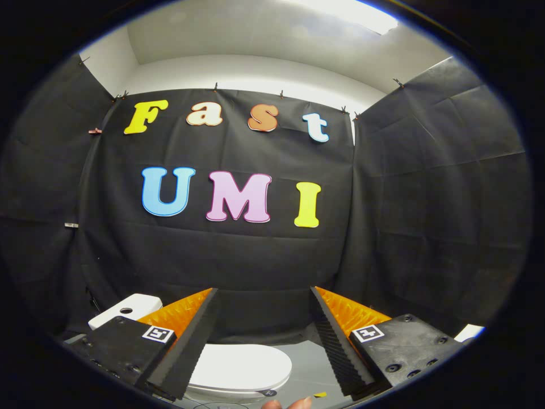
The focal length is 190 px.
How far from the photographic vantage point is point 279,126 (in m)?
1.113

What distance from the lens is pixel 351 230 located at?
1.094 metres

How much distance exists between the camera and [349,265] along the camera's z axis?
1037mm

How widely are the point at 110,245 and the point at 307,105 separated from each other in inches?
66.90

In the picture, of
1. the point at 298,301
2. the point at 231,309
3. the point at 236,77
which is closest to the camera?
the point at 231,309

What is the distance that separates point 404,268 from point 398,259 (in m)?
0.069

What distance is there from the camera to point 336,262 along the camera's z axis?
42.73 inches

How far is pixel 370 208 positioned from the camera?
3.320ft

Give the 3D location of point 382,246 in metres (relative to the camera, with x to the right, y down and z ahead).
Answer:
(0.608, 0.254, 0.868)

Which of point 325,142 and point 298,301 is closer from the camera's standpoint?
point 298,301

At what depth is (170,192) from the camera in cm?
89.6

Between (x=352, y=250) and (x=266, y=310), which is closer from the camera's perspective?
(x=266, y=310)

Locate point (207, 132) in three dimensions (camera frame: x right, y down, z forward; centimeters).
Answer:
(-38.8, -50.7, 100.1)

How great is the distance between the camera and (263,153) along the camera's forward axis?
3.479 feet

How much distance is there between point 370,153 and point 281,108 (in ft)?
2.285

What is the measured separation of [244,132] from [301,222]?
0.709 meters

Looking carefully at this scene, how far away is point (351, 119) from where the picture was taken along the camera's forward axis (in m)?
1.256

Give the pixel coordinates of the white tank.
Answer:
[126, 311]

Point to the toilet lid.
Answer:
(242, 367)
